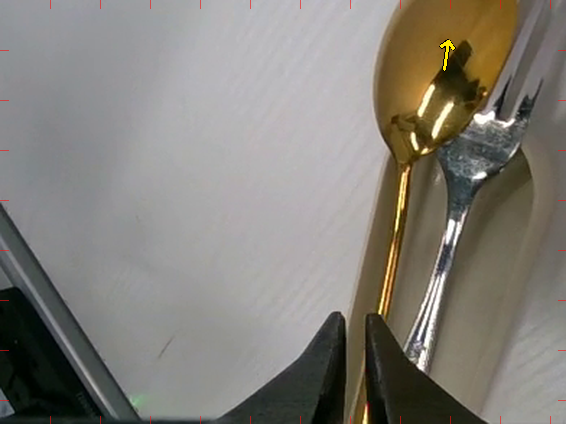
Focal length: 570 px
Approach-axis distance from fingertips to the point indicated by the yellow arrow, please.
2.3 inches.
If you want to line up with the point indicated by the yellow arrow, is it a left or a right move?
Right.
